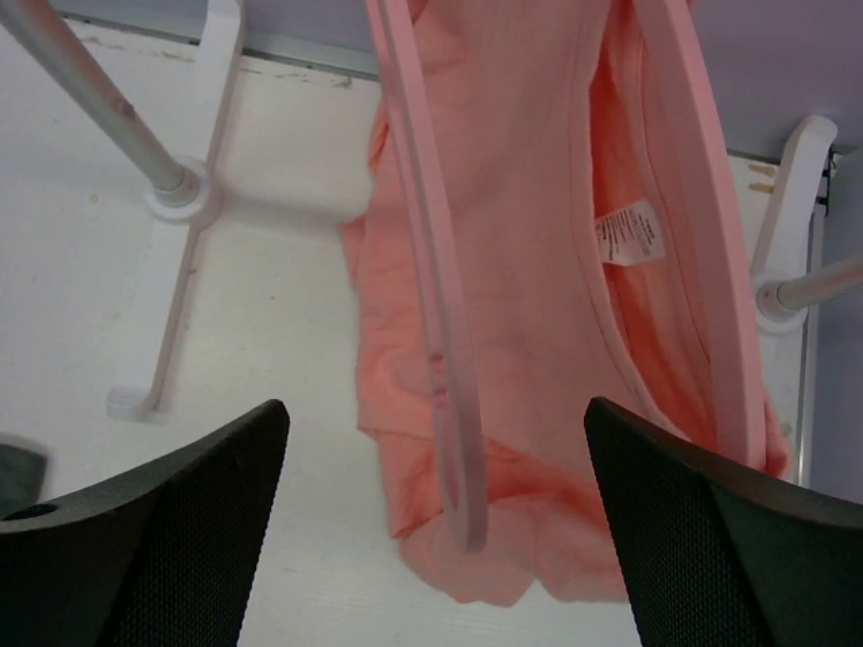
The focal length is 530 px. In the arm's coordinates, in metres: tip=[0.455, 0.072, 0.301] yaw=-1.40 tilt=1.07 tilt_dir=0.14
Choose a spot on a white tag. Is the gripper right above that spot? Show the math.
White tag: at (629, 232)
Going straight down, the gripper lands at: (421, 419)
Offset right in the image ≈ 0.082 m
Offset up in the image ≈ 0.072 m
Image right, in the arm's axes = (cos(yaw), sin(yaw)) = (cos(-1.40), sin(-1.40)) = (0.170, -0.985)
Image up, in the arm's axes = (-sin(yaw), cos(yaw)) = (0.985, 0.170)
Move = offset right × image right + offset up × image up = 0.082 × (0.170, -0.985) + 0.072 × (0.985, 0.170) = (0.085, -0.069) m
Target = tip + move = (0.455, 0.072) + (0.085, -0.069) = (0.540, 0.003) m
Length of the move = √(0.085² + (-0.069)²) = 0.109 m
Lined up (within 0.02 m)? 0.109 ≥ 0.02, so no
